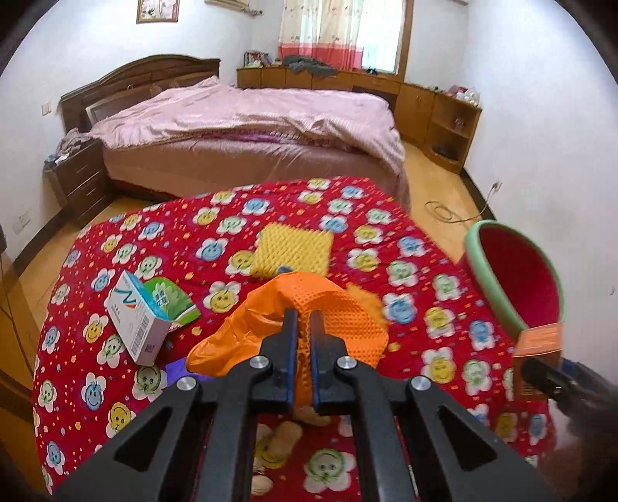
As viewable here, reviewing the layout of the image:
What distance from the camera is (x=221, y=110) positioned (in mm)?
1139

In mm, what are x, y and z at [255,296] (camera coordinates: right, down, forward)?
(-30, 24, 137)

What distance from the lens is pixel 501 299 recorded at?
210mm

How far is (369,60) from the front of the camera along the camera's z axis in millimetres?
2426

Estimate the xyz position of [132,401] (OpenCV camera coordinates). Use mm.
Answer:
(-150, 126, 133)

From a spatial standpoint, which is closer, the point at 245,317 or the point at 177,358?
the point at 245,317

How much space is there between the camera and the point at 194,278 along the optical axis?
237 millimetres

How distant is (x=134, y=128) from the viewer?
1070mm

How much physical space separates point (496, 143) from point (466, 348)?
2038mm

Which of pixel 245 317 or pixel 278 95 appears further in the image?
pixel 278 95

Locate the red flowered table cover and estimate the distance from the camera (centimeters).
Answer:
(425, 270), 26.3 centimeters

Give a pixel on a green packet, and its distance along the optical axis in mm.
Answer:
(170, 297), 188 mm

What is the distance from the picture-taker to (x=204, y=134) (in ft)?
3.051

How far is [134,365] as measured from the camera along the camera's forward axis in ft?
0.511

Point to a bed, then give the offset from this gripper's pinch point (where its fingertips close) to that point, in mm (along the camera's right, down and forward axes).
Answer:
(247,128), offset (-248, -576, 754)

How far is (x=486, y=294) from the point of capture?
0.227 meters

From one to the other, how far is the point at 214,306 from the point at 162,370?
0.270ft

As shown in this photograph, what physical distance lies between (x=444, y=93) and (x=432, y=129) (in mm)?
489

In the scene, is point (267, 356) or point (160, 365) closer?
point (267, 356)

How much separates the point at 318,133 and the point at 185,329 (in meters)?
0.815

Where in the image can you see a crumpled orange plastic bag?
[328,313]
